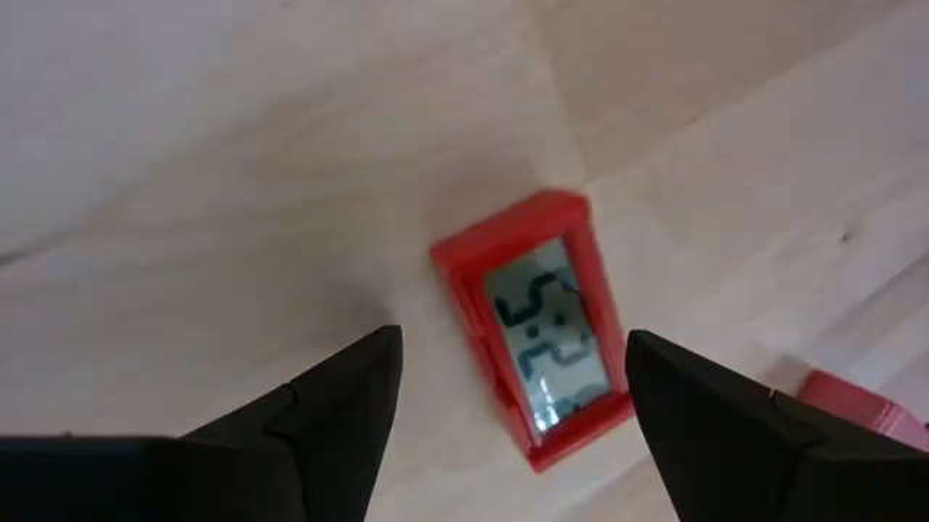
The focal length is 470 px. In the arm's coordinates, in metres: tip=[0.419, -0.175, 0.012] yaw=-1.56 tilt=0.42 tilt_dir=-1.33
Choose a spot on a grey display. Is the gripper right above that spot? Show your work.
Grey display: pixel (540, 348)
Where the gripper would land: (509, 345)
Offset right in the picture ≈ 0.008 m
Offset up in the picture ≈ -0.002 m
Picture right, in the arm's axes = (cos(yaw), sin(yaw)) = (cos(-1.56), sin(-1.56)) = (0.011, -1.000)
Picture up, in the arm's axes = (-sin(yaw), cos(yaw)) = (1.000, 0.011)
Move = offset right · picture right + offset up · picture up = 0.008 · (0.011, -1.000) + (-0.002) · (1.000, 0.011) = (-0.002, -0.008) m
Goal = tip + move = (0.419, -0.175) + (-0.002, -0.008) = (0.417, -0.183) m
Distance to move = √((-0.002)² + (-0.008)²) = 0.008 m
Lined up (within 0.02 m)? 0.008 < 0.02, so yes
